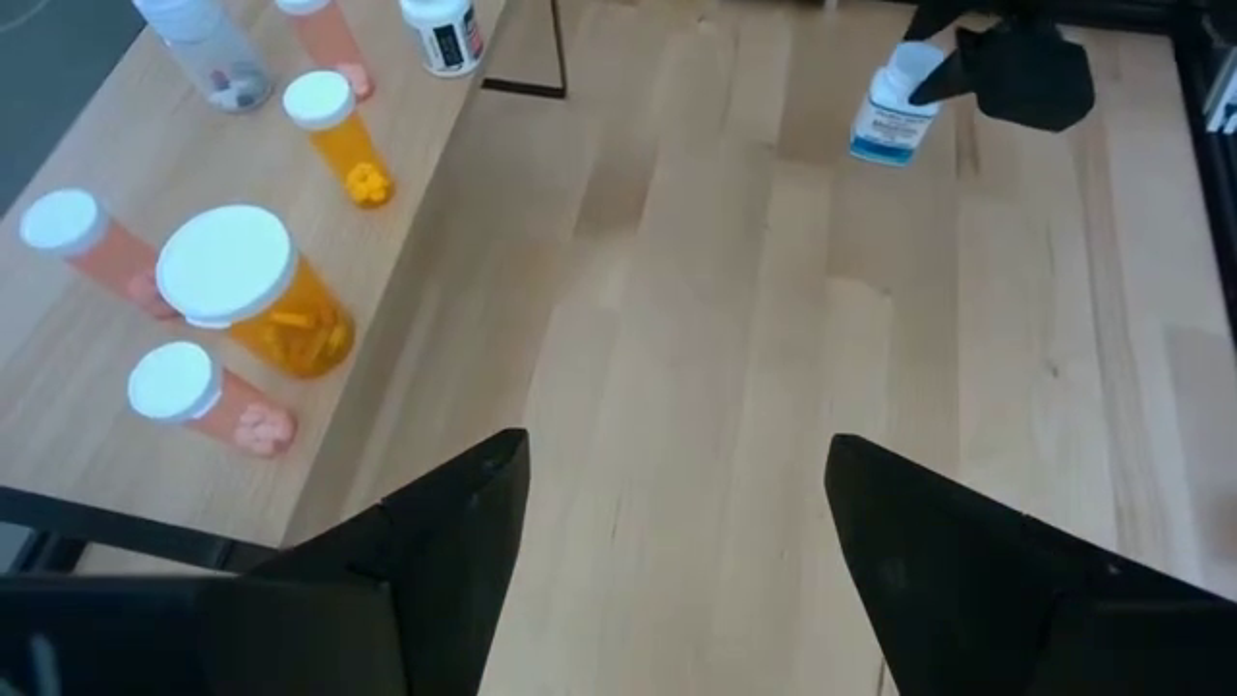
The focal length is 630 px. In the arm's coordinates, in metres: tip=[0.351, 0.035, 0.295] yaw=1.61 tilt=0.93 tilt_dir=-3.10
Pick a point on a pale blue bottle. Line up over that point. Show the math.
Pale blue bottle: at (895, 118)
Spot straight below the gripper: (645, 674)
Error right in the image: about 0.177 m
Error up in the image: about 0.335 m
Image right, in the arm's axes = (cos(yaw), sin(yaw)) = (cos(1.61), sin(1.61)) = (-0.039, 0.999)
Image up, in the arm's axes = (-sin(yaw), cos(yaw)) = (-0.999, -0.039)
Move = error right * image right + error up * image up = 0.177 * (-0.039, 0.999) + 0.335 * (-0.999, -0.039) = (-0.342, 0.164) m
Goal = tip + move = (0.351, 0.035) + (-0.342, 0.164) = (0.009, 0.199) m
Length of the move = sqrt((-0.342)^2 + 0.164^2) = 0.379 m
Already lined up (within 0.02 m)? 0.379 >= 0.02, so no
